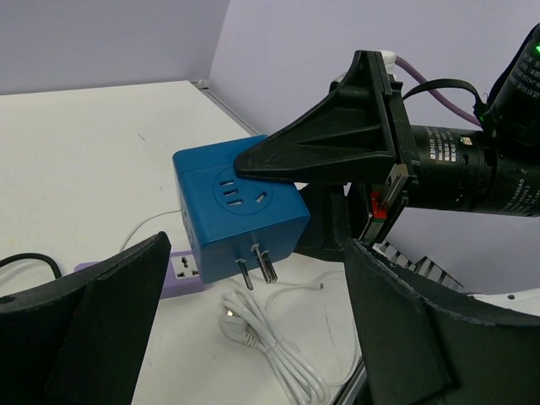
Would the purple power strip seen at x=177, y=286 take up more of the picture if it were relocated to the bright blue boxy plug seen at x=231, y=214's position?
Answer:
yes
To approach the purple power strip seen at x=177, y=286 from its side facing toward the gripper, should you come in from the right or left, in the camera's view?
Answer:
right
